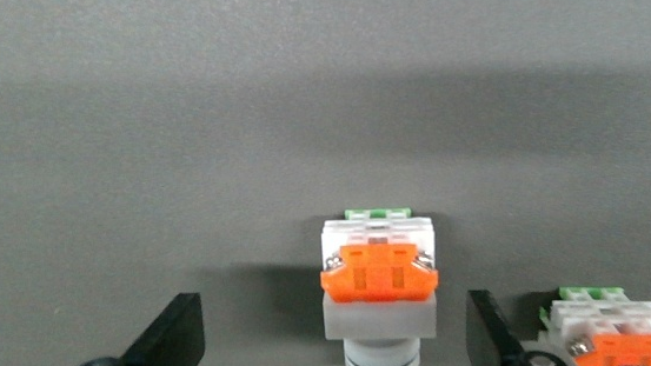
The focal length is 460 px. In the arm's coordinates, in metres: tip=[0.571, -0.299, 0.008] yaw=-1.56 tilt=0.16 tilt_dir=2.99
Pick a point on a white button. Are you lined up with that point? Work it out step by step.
White button: at (378, 300)
Where the gripper would land: (336, 322)
Error right in the image ≈ 0.015 m
Error up in the image ≈ 0.018 m
Image right, in the arm's axes = (cos(yaw), sin(yaw)) = (cos(-1.56), sin(-1.56)) = (0.011, -1.000)
Image up, in the arm's axes = (-sin(yaw), cos(yaw)) = (1.000, 0.011)
Move = error right · image right + error up · image up = 0.015 · (0.011, -1.000) + 0.018 · (1.000, 0.011) = (0.018, -0.015) m
Goal = tip + move = (0.571, -0.299) + (0.018, -0.015) = (0.589, -0.314) m
Distance to move = √(0.018² + (-0.015)²) = 0.023 m
Lined up (within 0.02 m)? 0.023 ≥ 0.02, so no
